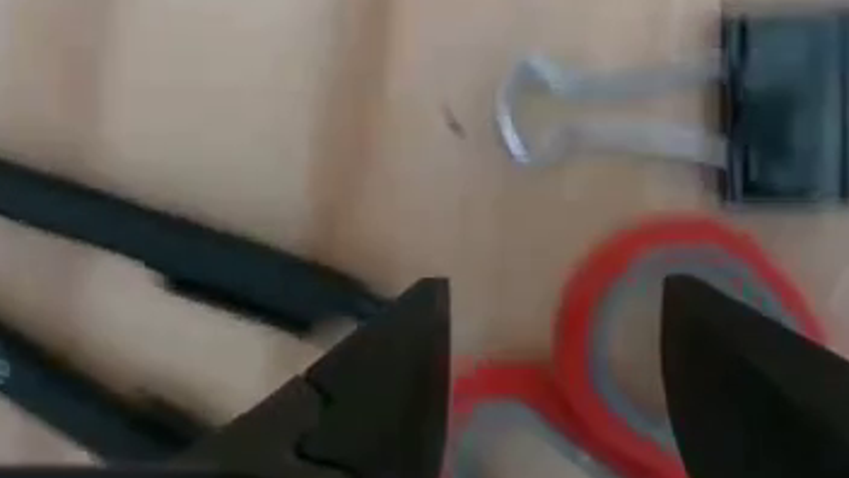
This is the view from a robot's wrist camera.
Prompt: Estimate the left/right move needed to align the gripper with the red-handled scissors near (560, 399).
Response: 0.4 cm right.

Prompt: What's the planar correction from the current tool axis to the black binder clip near (775, 148)?
1: 3.8 cm left, 1.6 cm up 2: 3.8 cm right, 1.6 cm up
Response: 2: 3.8 cm right, 1.6 cm up

Prompt: What's the range from the camera to the black binder clip near (775, 148)?
1: 12.6 cm 2: 24.8 cm
Response: 1: 12.6 cm

Prompt: I'd like the distance from the camera to the red-handled scissors near (560, 399).
1: 6.0 cm 2: 13.4 cm 3: 9.0 cm
Response: 2: 13.4 cm

